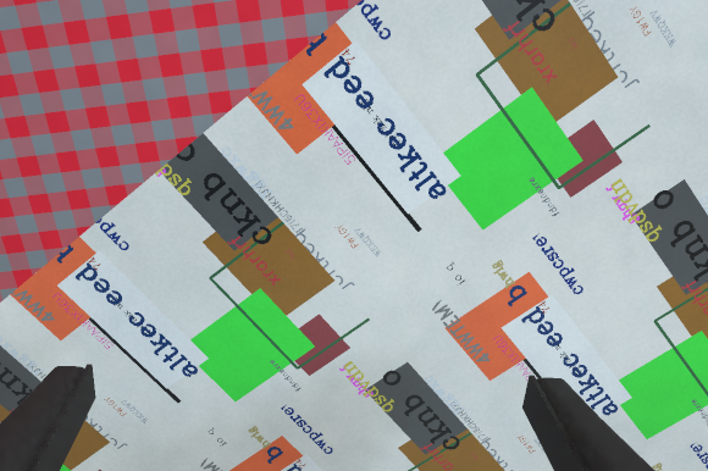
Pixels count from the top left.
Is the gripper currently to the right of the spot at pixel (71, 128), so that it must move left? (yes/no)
Yes.
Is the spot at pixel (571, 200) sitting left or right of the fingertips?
right
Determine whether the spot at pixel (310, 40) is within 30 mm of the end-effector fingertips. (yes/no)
No.
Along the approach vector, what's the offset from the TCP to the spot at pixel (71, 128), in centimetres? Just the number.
3.5
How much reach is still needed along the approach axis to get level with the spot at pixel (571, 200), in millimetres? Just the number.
30
